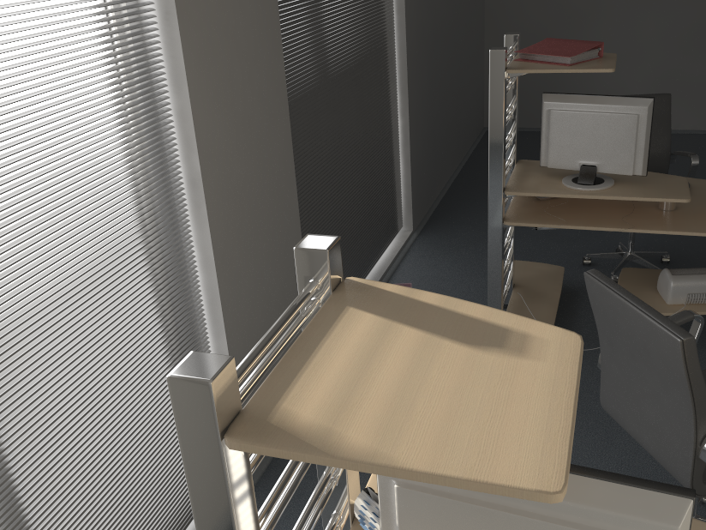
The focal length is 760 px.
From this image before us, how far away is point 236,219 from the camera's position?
2.93 meters

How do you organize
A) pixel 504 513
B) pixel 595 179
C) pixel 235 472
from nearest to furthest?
pixel 235 472 → pixel 504 513 → pixel 595 179

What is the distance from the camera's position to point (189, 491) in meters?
1.15

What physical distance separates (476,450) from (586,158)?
2.96m

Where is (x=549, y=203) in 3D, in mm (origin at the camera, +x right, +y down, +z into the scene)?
(1023, -319, 3967)

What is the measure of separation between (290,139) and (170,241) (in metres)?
0.94

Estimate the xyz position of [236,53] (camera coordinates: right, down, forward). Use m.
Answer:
(-0.44, -0.79, 2.83)

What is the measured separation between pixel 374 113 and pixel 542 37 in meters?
3.70

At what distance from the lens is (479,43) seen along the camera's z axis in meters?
7.61

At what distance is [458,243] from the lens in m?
5.45

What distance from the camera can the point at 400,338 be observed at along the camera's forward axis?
4.27 ft

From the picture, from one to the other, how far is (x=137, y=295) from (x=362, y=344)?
136 cm

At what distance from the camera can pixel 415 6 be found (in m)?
5.19

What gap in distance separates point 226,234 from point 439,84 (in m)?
3.67

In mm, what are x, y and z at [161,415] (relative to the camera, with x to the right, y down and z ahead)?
(-665, 522, 2630)

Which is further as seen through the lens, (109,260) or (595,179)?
(595,179)

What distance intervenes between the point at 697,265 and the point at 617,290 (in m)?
2.87

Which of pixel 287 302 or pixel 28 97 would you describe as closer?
pixel 28 97

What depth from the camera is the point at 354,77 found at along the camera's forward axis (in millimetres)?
4312

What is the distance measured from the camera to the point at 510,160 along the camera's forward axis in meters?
4.11

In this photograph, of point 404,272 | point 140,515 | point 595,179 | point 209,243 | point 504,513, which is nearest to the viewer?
point 504,513

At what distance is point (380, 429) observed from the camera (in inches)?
42.2

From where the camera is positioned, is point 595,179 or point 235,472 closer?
point 235,472
